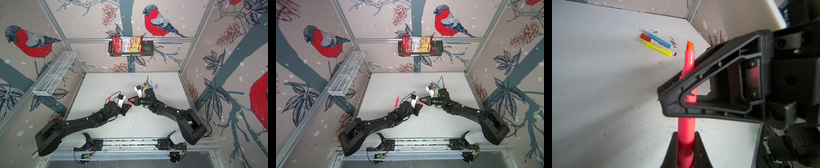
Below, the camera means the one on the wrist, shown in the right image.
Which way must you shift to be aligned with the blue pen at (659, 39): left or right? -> left
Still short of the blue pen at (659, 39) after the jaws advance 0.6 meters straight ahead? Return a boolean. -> False
